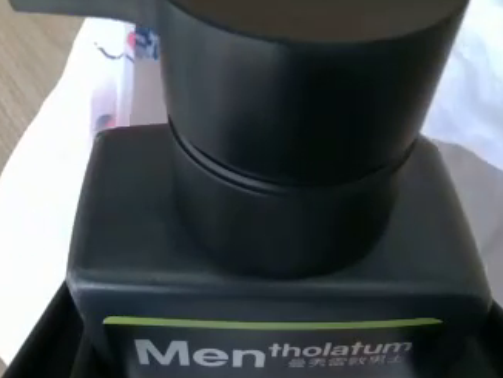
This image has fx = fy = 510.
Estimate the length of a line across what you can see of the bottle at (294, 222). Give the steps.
True size ≈ 6.6 cm
Endpoints: (72, 238), (460, 211)
Apparent size = √((460 − 72)² + (238 − 211)²) = 389 px
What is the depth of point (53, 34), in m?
0.370
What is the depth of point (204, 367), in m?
0.094
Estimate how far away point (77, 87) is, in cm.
26.2
